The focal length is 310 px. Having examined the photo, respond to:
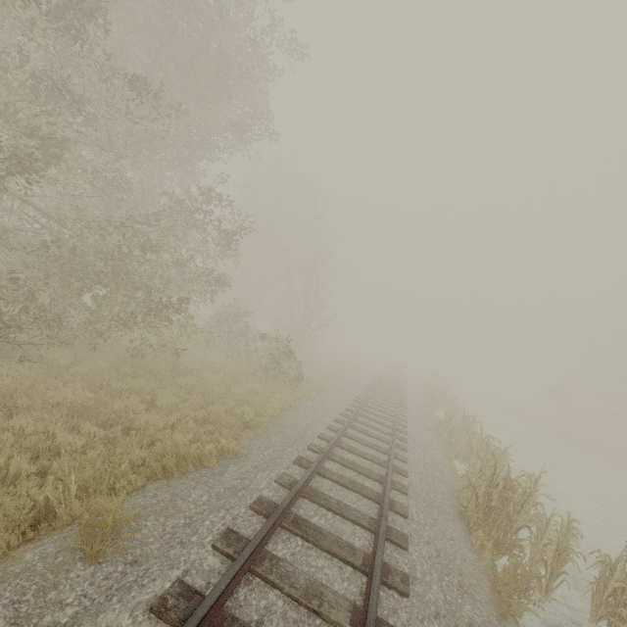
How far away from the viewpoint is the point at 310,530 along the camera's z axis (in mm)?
4770

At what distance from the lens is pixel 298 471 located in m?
6.52

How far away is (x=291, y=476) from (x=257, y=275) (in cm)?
2495

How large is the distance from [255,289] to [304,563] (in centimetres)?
2399

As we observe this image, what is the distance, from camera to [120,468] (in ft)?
17.5

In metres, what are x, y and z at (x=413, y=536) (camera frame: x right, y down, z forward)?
(1.79, 3.97, 5.58)

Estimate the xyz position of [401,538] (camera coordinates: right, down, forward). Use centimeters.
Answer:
(148, 380, 530)

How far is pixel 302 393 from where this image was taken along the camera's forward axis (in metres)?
13.6

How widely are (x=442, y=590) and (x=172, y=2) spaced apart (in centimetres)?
1602

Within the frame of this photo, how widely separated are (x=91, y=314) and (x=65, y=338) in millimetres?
1458

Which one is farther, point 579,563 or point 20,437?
point 579,563

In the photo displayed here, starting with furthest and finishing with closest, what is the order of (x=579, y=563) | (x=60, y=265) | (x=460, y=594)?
(x=60, y=265) > (x=579, y=563) > (x=460, y=594)

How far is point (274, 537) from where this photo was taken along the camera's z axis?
4469mm

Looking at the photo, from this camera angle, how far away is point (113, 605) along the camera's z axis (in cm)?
299

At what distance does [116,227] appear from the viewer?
8.67 m

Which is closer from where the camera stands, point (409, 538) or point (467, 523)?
point (409, 538)

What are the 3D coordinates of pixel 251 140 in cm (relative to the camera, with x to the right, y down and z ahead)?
(-264, -735, 1332)

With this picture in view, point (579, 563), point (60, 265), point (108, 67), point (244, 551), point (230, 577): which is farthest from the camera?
point (60, 265)

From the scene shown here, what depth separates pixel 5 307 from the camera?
26.0ft

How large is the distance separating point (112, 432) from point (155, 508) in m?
3.06

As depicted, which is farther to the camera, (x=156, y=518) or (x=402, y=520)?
(x=402, y=520)

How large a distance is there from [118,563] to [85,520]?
70 centimetres

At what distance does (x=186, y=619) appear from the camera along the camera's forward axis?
9.76ft
